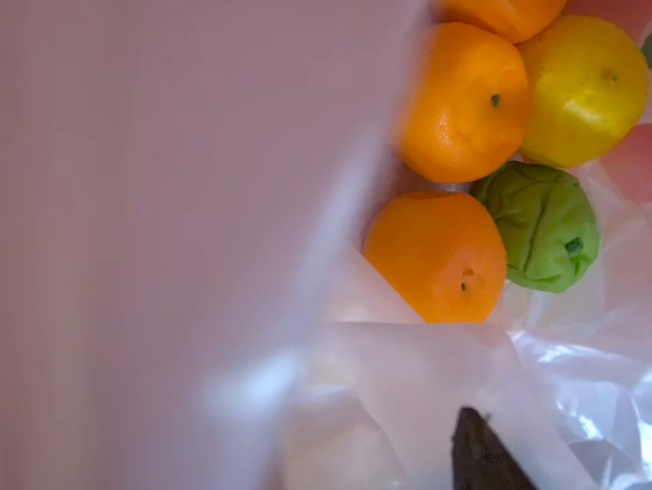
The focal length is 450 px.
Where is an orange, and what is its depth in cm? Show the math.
Location: (433, 243)
Opposite edges: (393, 199), (494, 306)
Apparent size = sqrt((494 - 393)^2 + (306 - 199)^2) = 147 px
Real size: about 7.2 cm
Distance from the camera = focal length * real size / apparent size = 450 * 7.2 / 147 = 22.0 cm
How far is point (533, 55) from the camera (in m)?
0.228
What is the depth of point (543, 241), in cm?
24.1
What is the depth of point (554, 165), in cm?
25.0
